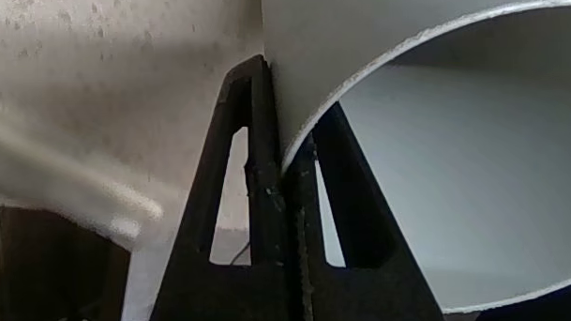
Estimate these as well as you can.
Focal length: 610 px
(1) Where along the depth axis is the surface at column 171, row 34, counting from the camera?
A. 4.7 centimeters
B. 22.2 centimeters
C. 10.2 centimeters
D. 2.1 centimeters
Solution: B. 22.2 centimeters
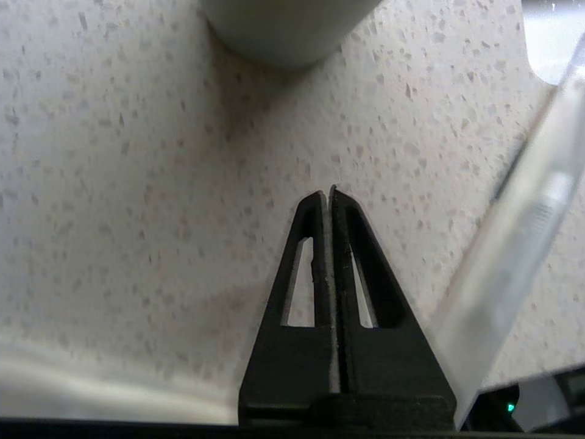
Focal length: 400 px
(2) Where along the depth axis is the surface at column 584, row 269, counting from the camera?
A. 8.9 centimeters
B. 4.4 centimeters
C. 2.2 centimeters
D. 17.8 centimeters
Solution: D. 17.8 centimeters
